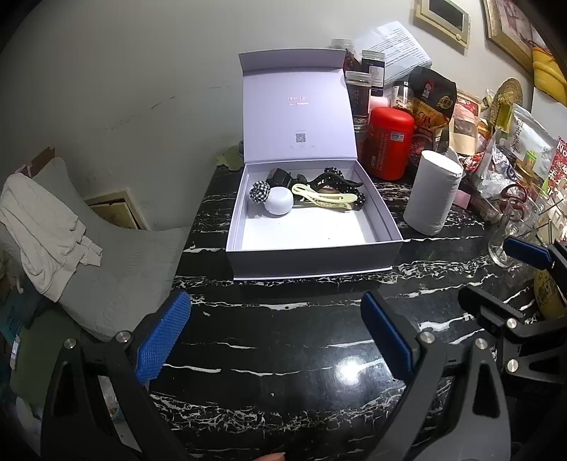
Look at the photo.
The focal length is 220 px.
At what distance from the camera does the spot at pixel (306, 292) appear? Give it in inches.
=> It's roughly 10.5 in from the lens.
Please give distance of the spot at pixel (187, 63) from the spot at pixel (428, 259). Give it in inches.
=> approx 28.3 in
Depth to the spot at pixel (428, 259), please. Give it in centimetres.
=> It's 28.0 cm away.
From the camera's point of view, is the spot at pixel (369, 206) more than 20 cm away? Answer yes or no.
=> Yes
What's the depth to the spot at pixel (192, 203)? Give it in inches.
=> The depth is 30.3 in.
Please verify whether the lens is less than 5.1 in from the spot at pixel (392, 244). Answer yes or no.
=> No
